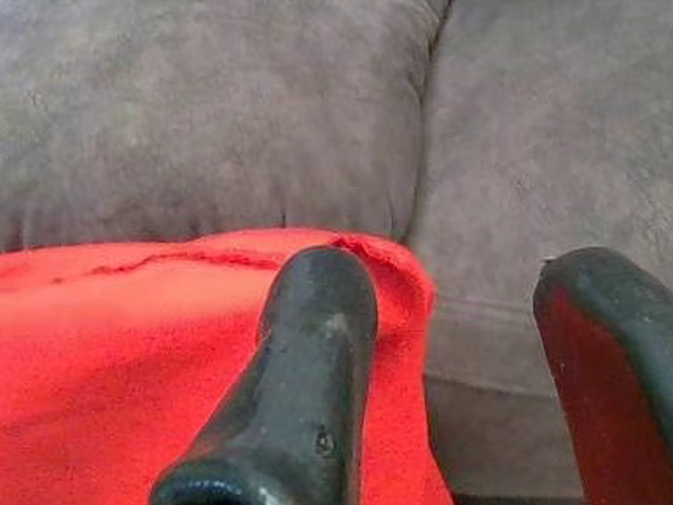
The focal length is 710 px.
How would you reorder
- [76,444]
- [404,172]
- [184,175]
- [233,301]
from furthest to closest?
[404,172] > [184,175] > [76,444] > [233,301]

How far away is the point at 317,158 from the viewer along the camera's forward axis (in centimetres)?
31.7

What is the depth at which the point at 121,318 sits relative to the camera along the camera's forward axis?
0.22m

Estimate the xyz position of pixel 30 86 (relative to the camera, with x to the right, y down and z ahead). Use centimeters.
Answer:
(-13.8, -7.5, 31.9)

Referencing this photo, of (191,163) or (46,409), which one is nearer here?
(46,409)

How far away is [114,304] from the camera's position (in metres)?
0.22

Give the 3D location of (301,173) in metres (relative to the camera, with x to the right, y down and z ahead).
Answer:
(-0.016, -0.034, 0.311)

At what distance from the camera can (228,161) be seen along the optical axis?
0.30m

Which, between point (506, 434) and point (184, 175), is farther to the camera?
point (506, 434)

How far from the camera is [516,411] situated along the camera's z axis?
361 mm

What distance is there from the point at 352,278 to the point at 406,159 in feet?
0.90

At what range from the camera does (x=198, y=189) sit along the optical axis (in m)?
0.30

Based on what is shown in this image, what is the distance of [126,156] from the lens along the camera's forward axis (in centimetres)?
30.2

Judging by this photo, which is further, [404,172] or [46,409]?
[404,172]

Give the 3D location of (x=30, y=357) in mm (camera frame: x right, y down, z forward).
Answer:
(-99, 34, 232)

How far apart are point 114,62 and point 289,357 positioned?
284 mm

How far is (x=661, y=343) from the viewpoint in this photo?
0.07 metres

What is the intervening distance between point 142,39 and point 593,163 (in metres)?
0.23

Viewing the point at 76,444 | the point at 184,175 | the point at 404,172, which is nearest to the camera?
the point at 76,444

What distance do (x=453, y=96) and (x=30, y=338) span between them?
0.926 feet

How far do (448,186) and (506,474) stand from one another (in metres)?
0.17

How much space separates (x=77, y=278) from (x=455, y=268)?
18.8 cm

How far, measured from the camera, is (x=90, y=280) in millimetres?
234
